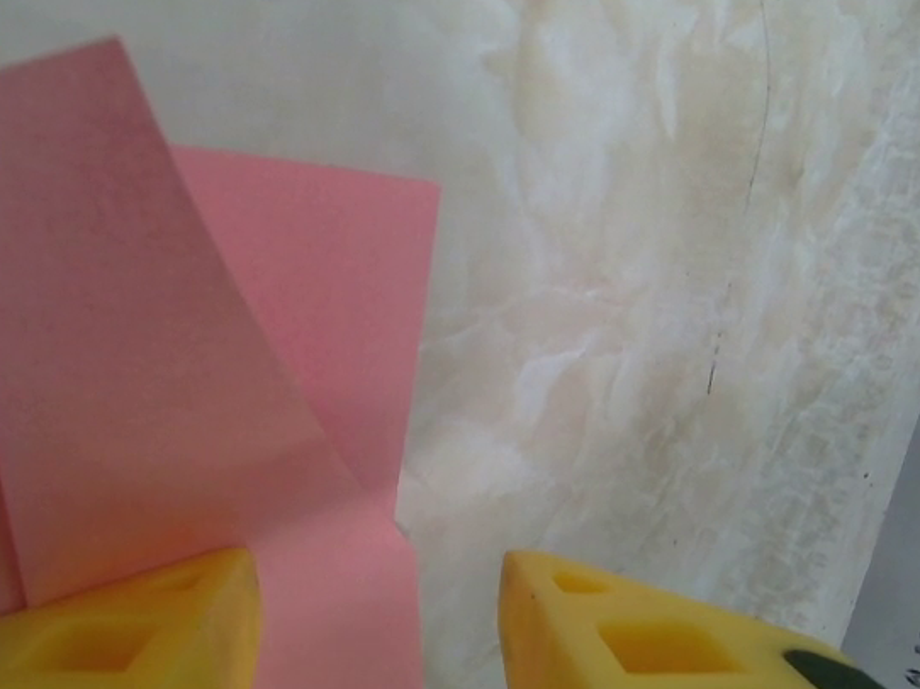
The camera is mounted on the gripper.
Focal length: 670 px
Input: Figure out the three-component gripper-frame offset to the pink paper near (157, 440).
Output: left 1.0 inches, then up 1.0 inches, then back 0.1 inches
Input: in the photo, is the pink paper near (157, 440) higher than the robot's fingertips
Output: yes
